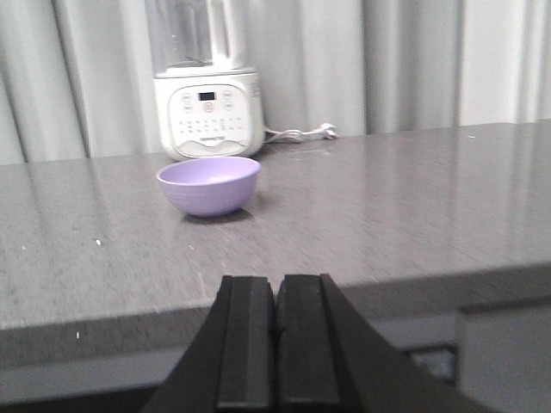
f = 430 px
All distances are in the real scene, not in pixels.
**Question:** What is the distance between point (x=433, y=121) and point (x=20, y=348), measured point to point?
**Answer:** 37.8 in.

**Question:** How far off is point (x=17, y=260) from whoever took this picture?
**Answer:** 18.7 in.

**Question:** Pick the farther one: point (x=535, y=120) or point (x=20, y=348).
**Answer:** Point (x=535, y=120).

**Question:** Say the depth of point (x=25, y=354).
**Answer:** 14.6 in.

**Question:** distance from camera to point (x=433, y=121)?
**Answer:** 41.1 in.

**Question:** Give the depth of point (x=117, y=57) relative to the camera.
**Answer:** 36.5 in.

**Question:** I want to know how far point (x=360, y=64) is from the camera.
**Answer:** 38.1 in.

**Question:** Point (x=360, y=64) from point (x=117, y=57), distance?
**Answer:** 21.0 in.

